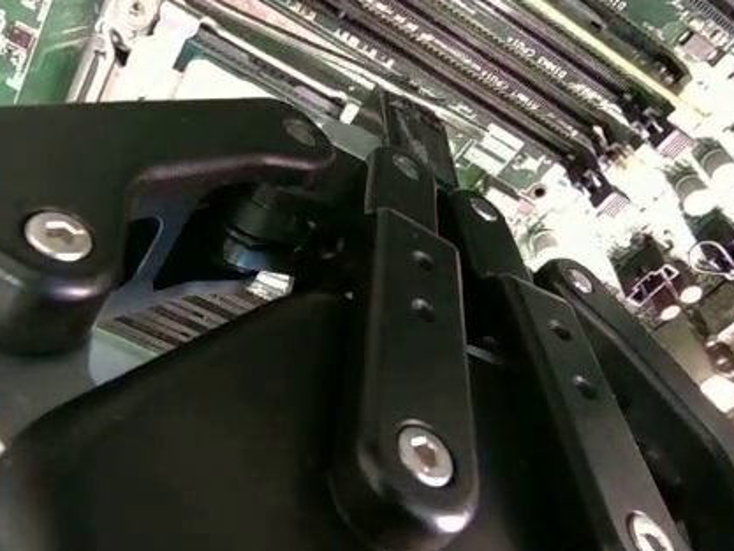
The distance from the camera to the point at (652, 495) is 8.3 centimeters.
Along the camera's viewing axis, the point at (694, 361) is 20.9 centimeters out.
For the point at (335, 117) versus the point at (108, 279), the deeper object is the point at (335, 117).
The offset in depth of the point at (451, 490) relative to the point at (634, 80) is -10.1 centimeters.
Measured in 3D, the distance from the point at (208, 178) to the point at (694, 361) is 16.7 centimeters.
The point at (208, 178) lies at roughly 9.9 centimeters from the camera.
